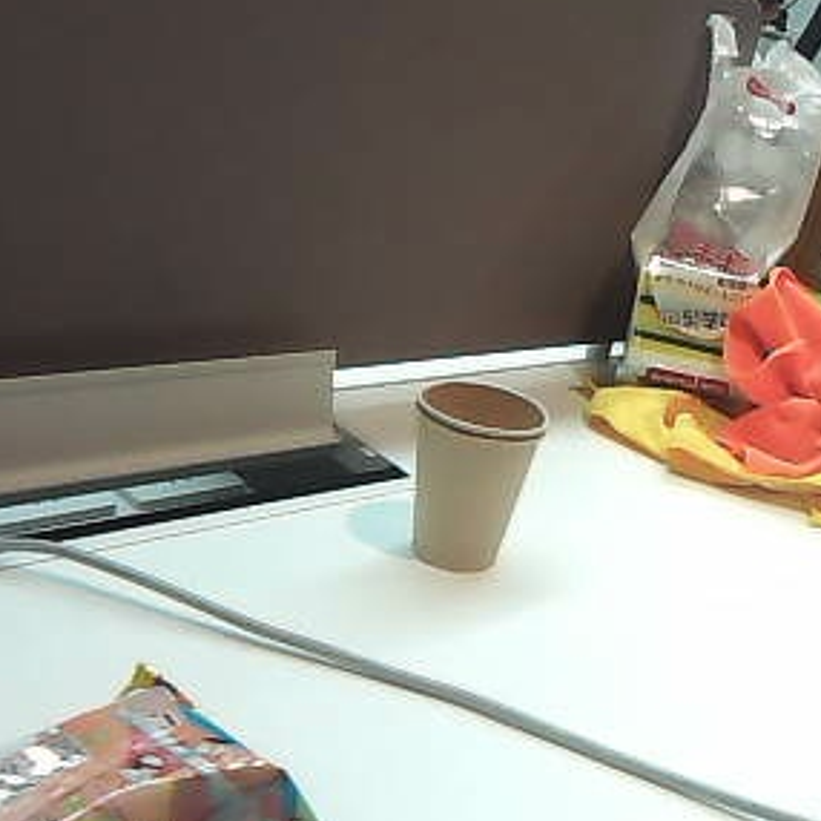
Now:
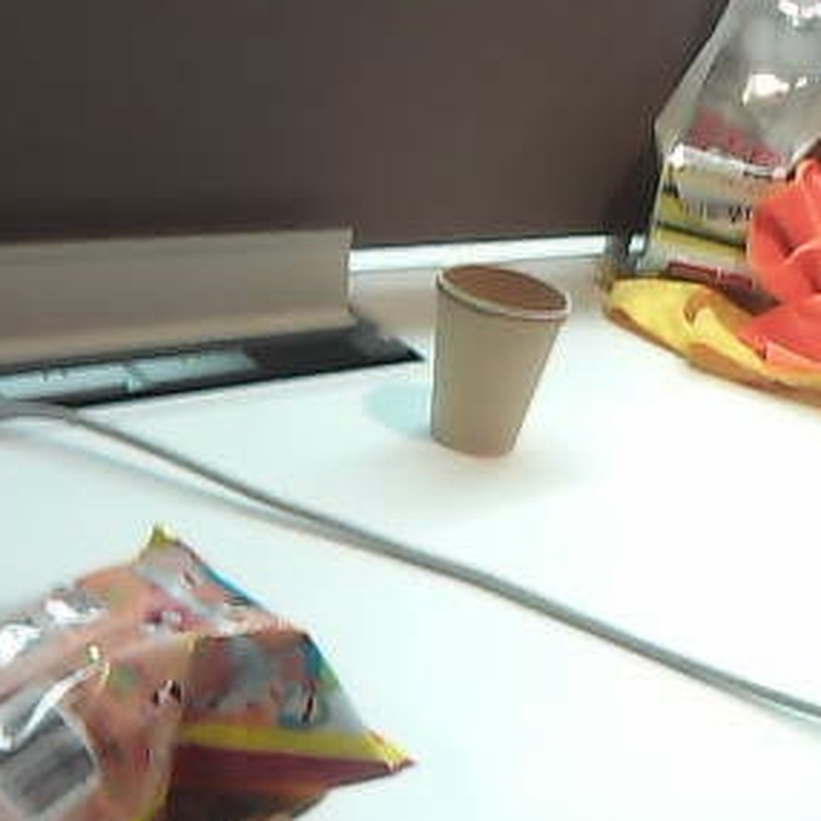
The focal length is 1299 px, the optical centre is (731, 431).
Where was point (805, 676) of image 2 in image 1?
[785, 785]
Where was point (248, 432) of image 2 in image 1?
[231, 557]
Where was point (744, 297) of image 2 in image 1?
[722, 401]
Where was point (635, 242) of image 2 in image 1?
[615, 349]
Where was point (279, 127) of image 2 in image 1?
[264, 255]
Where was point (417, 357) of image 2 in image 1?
[401, 473]
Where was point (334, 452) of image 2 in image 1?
[317, 573]
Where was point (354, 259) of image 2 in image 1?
[338, 377]
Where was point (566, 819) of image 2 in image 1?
out of view
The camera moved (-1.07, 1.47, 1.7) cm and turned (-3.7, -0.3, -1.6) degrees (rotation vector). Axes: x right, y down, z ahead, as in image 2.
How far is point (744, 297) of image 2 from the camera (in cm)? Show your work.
In image 1: (722, 401)
Lens distortion: small
Corrected for the turn = (722, 401) rotated by (3.7, 0.3, 1.6) degrees = (731, 317)
Shift in y = 317 - 297 = 20 px
Pixels from centre = 317 - 431 = -114 px
Depth = (focal length * move down - pixels from centre * move ahead) / shift = (1299 * 1.47 - (-114) * 1.7) / 20 = (1909.53 - (-193.8)) / 20 = 2103.33 / 20 = 105.2 cm
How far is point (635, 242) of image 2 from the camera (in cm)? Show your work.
In image 1: (615, 349)
Lens distortion: small
Corrected for the turn = (615, 349) rotated by (3.7, 0.3, 1.6) degrees = (625, 261)
Shift in y = 261 - 242 = 19 px
Pixels from centre = 261 - 431 = -170 px
Depth = (focal length * move down - pixels from centre * move ahead) / shift = (1299 * 1.47 - (-170) * 1.7) / 19 = (1909.53 - (-289)) / 19 = 2198.53 / 19 = 115.7 cm
